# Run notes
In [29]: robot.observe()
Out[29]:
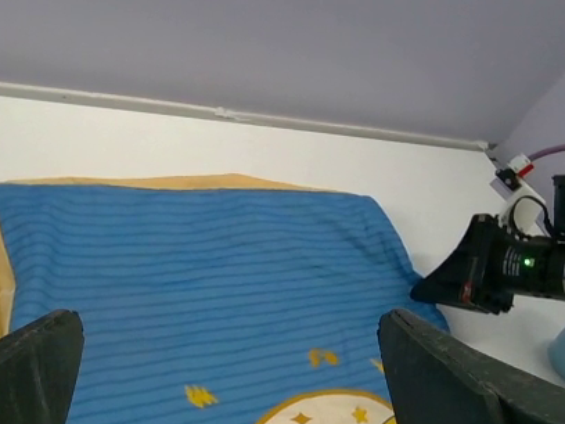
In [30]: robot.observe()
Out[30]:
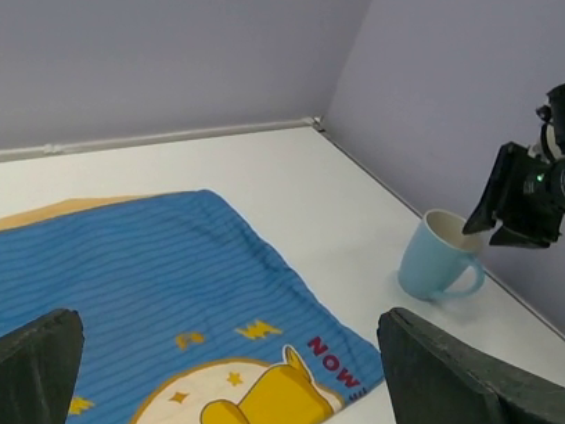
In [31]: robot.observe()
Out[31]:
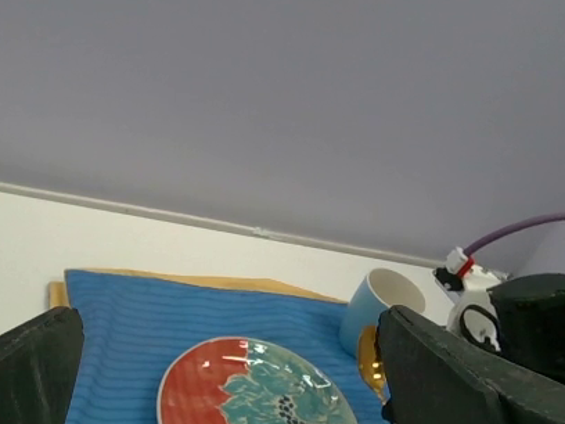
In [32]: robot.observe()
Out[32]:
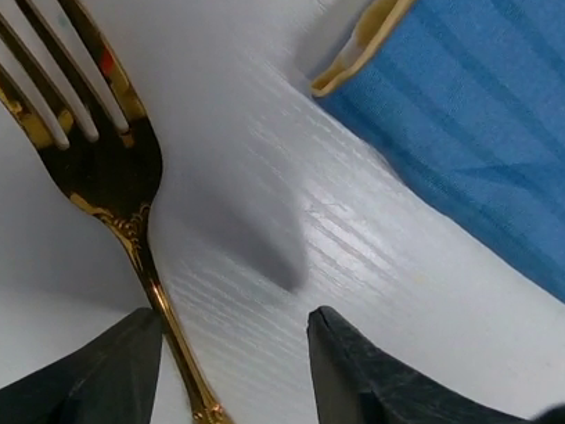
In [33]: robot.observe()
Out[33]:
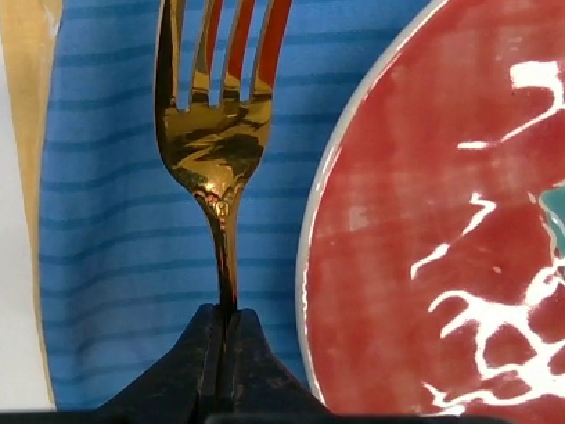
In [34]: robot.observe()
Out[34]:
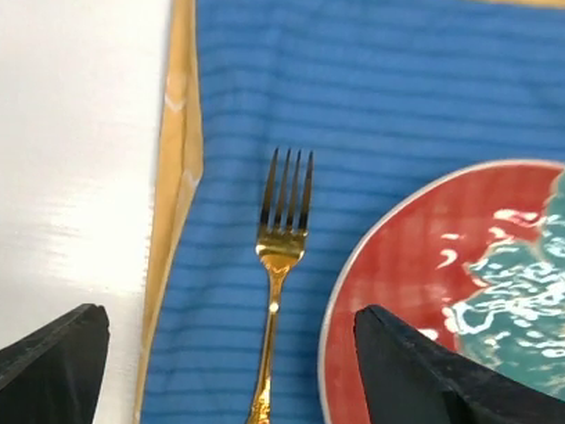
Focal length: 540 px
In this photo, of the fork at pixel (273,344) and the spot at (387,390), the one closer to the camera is the spot at (387,390).
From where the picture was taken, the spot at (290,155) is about 287 mm away.
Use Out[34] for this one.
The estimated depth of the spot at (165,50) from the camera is 309 mm.
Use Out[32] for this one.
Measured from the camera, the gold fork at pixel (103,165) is 124 mm away.
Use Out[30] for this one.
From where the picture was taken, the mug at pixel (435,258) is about 687 mm away.
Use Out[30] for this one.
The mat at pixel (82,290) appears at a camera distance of 551 mm.
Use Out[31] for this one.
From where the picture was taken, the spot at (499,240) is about 1019 mm away.
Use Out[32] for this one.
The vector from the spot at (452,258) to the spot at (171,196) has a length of 82 mm.
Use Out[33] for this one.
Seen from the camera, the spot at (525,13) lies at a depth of 144 mm.
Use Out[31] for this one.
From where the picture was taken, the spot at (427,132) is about 834 mm away.
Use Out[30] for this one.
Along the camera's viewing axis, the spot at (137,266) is 605 mm out.
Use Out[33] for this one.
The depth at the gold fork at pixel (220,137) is 129 mm.
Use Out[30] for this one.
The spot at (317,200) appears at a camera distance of 853 mm.
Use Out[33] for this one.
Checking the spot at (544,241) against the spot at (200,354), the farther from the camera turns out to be the spot at (544,241).
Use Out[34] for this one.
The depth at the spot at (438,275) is 290 mm.
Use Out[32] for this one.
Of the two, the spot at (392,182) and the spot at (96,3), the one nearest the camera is the spot at (96,3).
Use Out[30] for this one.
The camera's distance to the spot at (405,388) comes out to 128 mm.
